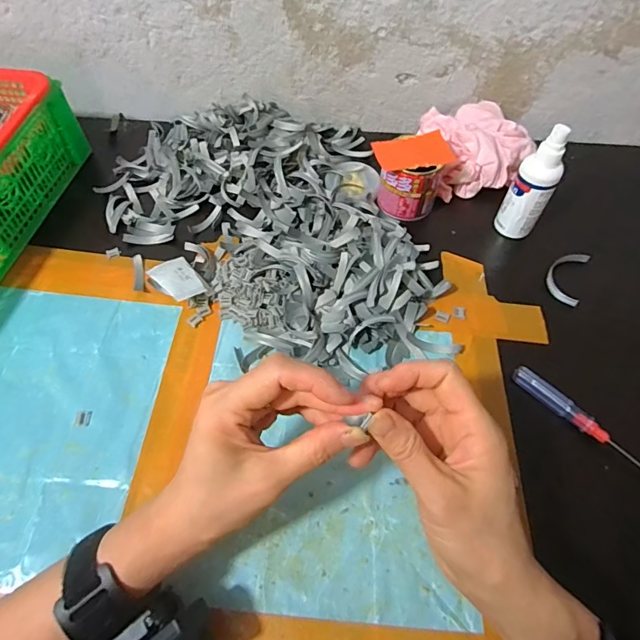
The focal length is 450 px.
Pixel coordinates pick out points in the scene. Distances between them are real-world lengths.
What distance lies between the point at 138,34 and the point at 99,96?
0.395 feet

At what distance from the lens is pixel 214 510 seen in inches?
9.99

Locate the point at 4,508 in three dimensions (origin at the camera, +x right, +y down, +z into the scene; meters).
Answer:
(-0.241, 0.142, 0.347)

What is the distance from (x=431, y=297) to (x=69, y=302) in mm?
366

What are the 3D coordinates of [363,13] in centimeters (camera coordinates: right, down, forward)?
(4.9, -34.8, 48.7)

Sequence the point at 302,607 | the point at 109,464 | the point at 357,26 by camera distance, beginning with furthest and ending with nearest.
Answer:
the point at 357,26 > the point at 109,464 > the point at 302,607

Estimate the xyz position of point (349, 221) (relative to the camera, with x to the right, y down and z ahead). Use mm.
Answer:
(31, -109, 490)

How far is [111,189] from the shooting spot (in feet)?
1.737

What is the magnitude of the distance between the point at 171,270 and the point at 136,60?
12.32 inches

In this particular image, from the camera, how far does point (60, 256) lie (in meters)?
0.480

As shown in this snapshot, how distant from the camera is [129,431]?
381 millimetres

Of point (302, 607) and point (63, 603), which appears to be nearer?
point (63, 603)

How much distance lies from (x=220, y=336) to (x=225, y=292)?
0.047 m

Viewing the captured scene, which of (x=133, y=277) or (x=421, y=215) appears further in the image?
(x=421, y=215)

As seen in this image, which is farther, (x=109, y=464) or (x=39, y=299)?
(x=39, y=299)

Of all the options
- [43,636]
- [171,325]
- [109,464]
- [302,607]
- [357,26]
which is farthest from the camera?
[357,26]

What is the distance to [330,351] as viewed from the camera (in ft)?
1.394

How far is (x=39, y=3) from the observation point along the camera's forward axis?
497 mm

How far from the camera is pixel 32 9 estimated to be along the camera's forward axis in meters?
0.505

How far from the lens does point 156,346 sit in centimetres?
42.5

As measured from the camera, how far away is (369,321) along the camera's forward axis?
425 mm

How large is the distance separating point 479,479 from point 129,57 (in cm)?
60.9

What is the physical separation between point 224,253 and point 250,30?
0.275 m
